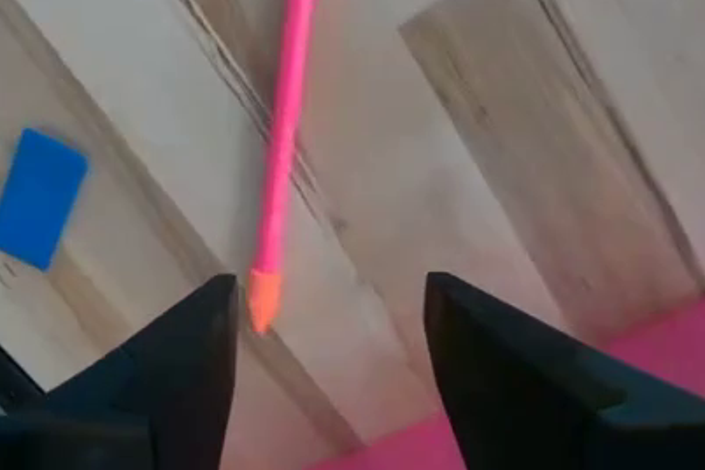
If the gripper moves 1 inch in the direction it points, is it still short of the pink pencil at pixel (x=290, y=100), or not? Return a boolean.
True
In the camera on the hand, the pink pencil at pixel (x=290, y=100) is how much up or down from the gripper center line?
0.9 inches up
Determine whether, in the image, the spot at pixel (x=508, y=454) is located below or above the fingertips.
Below
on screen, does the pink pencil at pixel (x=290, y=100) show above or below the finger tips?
Above
